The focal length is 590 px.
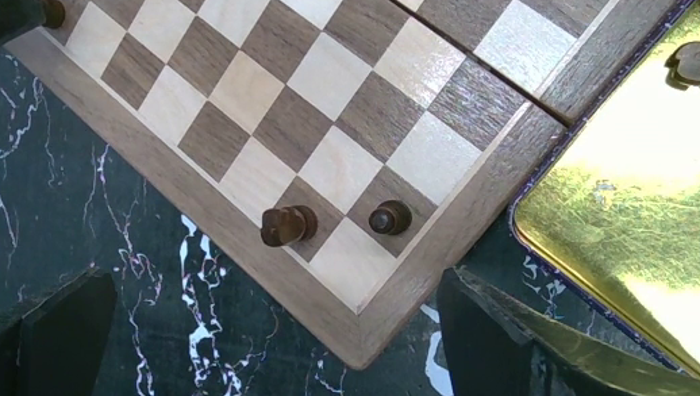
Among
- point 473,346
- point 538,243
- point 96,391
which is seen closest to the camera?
point 473,346

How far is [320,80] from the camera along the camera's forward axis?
27.4cm

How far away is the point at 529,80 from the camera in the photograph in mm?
248

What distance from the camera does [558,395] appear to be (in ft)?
0.27

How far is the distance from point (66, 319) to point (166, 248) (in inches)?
8.64

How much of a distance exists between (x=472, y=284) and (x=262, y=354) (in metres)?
0.21

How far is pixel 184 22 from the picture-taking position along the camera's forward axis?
29.2cm

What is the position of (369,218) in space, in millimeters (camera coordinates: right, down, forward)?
(7, 8, 245)

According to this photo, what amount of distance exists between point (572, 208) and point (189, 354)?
0.711 feet

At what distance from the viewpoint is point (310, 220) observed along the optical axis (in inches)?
10.76

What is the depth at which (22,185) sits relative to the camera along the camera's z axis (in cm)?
35.7

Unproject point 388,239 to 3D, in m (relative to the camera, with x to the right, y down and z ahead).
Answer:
(0.017, 0.019, 0.268)

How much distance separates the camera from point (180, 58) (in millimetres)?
294

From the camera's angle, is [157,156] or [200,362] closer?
[157,156]

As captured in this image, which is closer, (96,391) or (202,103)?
(202,103)

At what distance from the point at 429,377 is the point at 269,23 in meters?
0.19

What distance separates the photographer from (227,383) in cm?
32.2
